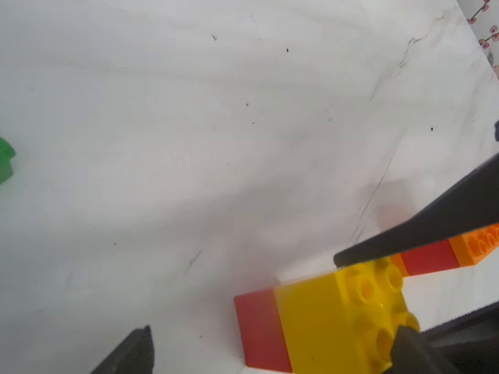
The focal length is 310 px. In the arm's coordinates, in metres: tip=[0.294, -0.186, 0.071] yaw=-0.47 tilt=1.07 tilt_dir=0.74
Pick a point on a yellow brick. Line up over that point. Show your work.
Yellow brick: at (343, 312)
Going straight down, the gripper lands at: (200, 347)
Gap right in the image: about 0.016 m
Gap up in the image: about 0.009 m
Image right, in the arm's axes = (cos(yaw), sin(yaw)) = (cos(-0.47), sin(-0.47)) = (0.892, -0.453)
Image up, in the arm's axes = (-sin(yaw), cos(yaw)) = (0.453, 0.892)
Move = gap right * image right + gap up * image up = 0.016 * (0.892, -0.453) + 0.009 * (0.453, 0.892) = (0.018, 0.001) m
Goal = tip + move = (0.294, -0.186) + (0.018, 0.001) = (0.312, -0.185) m
Distance to move = sqrt(0.018^2 + 0.001^2) = 0.018 m
Lined up to begin with (within 0.02 m)? 0.018 < 0.02, so yes
